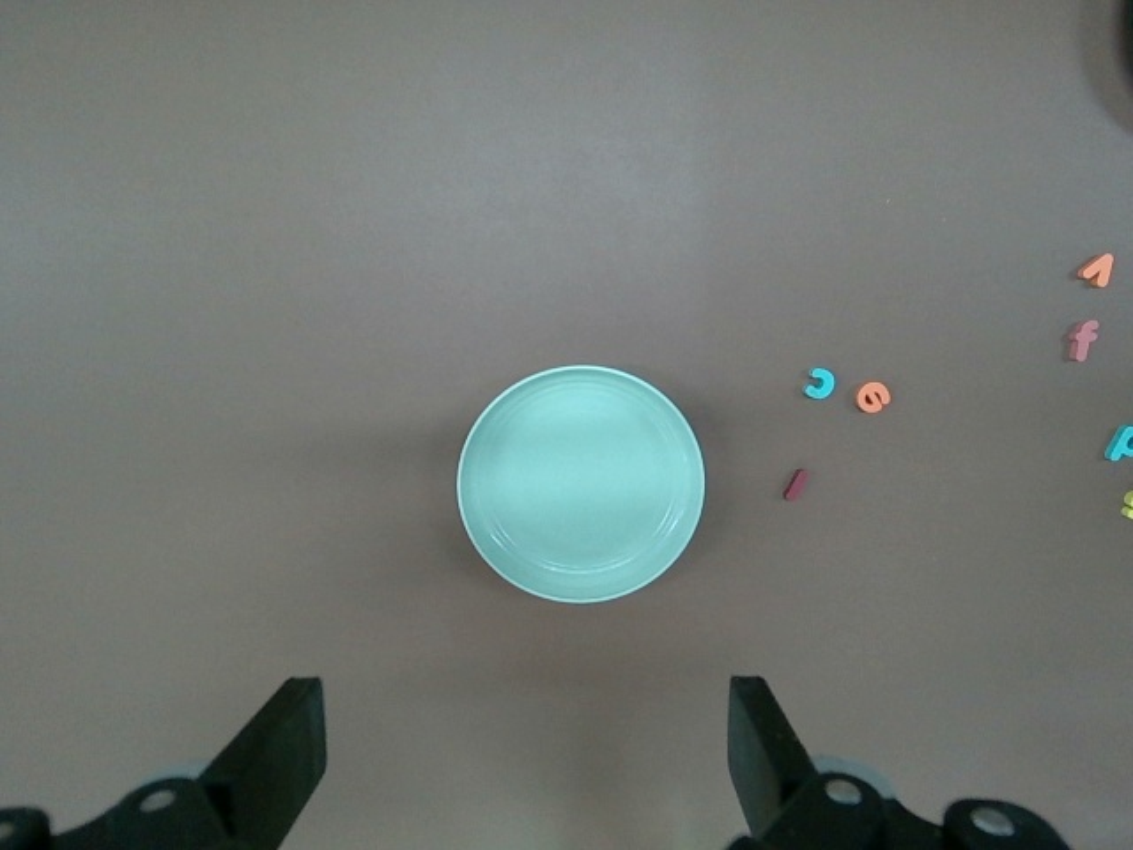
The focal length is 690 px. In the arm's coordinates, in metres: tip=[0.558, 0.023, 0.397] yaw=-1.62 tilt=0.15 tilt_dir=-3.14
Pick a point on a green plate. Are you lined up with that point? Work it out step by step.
Green plate: pixel (579, 477)
Where the gripper would land: (554, 393)
Error right in the picture: about 0.020 m
Error up in the picture: about -0.071 m
Picture right, in the arm's axes = (cos(yaw), sin(yaw)) = (cos(-1.62), sin(-1.62)) = (-0.049, -0.999)
Picture up, in the arm's axes = (-sin(yaw), cos(yaw)) = (0.999, -0.049)
Move = error right * picture right + error up * picture up = 0.020 * (-0.049, -0.999) + (-0.071) * (0.999, -0.049) = (-0.072, -0.017) m
Goal = tip + move = (0.558, 0.023) + (-0.072, -0.017) = (0.486, 0.006) m
Distance to move = sqrt((-0.072)^2 + (-0.017)^2) = 0.074 m
Lined up (within 0.02 m)? 0.074 >= 0.02, so no
